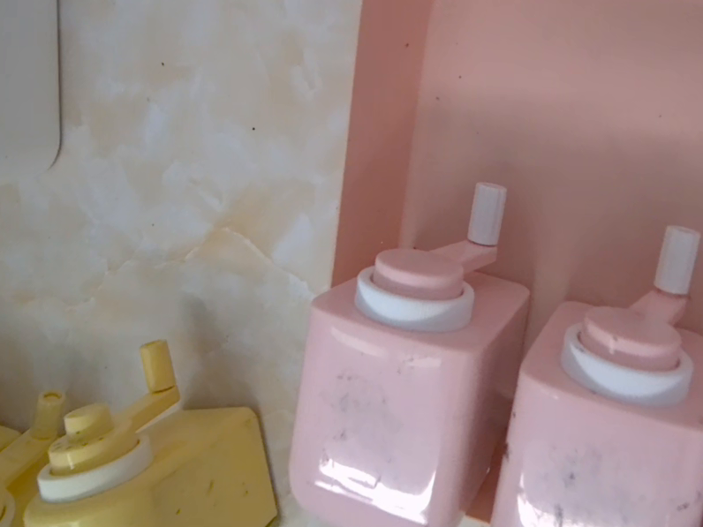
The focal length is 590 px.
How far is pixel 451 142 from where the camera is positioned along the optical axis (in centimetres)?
22.5

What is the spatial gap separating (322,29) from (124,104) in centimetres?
10.5

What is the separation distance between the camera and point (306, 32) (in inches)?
9.80

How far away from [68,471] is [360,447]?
0.396 feet

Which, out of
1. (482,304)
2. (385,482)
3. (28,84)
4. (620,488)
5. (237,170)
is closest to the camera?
(620,488)

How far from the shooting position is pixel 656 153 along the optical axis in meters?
0.188

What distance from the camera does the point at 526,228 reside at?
0.215m

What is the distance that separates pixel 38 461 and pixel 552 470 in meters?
0.263

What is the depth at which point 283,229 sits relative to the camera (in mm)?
271

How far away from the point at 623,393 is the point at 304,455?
0.094 meters

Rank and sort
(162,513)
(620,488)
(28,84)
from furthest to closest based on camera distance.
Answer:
(28,84)
(162,513)
(620,488)

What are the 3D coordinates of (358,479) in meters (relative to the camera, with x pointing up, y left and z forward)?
(-0.057, -0.003, 0.174)

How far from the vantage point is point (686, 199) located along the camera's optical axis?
0.186 metres

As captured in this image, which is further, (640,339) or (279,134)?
(279,134)

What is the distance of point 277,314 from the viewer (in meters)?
0.280

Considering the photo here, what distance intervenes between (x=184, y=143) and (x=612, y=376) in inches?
8.47

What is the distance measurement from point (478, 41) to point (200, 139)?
0.132 meters

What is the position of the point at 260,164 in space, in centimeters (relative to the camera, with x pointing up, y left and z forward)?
(4.0, 3.6, 27.0)

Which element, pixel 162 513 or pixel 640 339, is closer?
pixel 640 339

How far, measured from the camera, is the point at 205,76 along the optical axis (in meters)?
0.276

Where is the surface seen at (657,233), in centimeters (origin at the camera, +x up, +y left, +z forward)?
(1.0, -10.8, 19.2)

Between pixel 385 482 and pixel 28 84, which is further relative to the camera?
pixel 28 84

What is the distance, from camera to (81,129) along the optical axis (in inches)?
12.35
